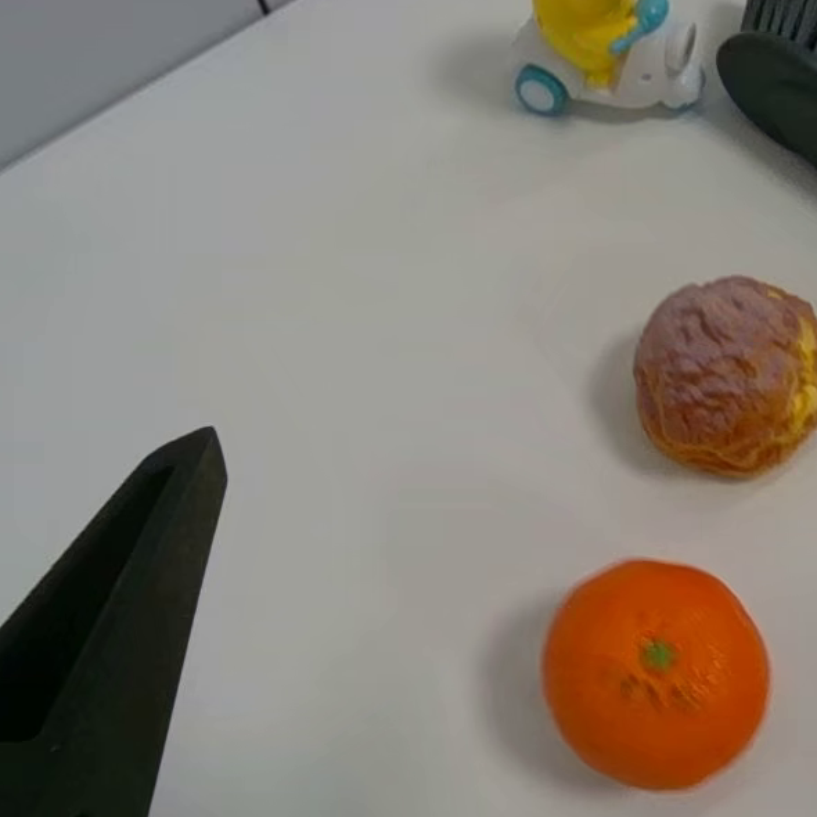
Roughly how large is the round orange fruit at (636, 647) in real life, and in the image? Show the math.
True span ≈ 6.9 cm
Edge pixels: (592, 577), (716, 771)
Span in pixels = √((716 − 592)² + (771 − 577)²) = 230 px
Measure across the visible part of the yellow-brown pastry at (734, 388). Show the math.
True span ≈ 7.3 cm
Edge pixels: (734, 277), (734, 475)
Span in pixels = 475 − 277 = 198 px
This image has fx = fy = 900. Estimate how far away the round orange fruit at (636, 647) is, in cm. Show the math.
Depth = focal length × true span / span in pixels = 900 × 6.9 / 230 = 27.0 cm
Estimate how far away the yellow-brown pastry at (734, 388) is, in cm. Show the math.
Depth = focal length × true span / span in pixels = 900 × 7.3 / 198 = 33.2 cm
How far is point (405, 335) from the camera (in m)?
0.409
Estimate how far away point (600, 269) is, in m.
0.405
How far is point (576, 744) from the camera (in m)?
0.284
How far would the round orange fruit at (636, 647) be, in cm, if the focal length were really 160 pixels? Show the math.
Depth = focal length × true span / span in pixels = 160 × 6.9 / 230 = 4.8 cm
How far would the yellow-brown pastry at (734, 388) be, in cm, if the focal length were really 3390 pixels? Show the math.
Depth = focal length × true span / span in pixels = 3390 × 7.3 / 198 = 125.0 cm
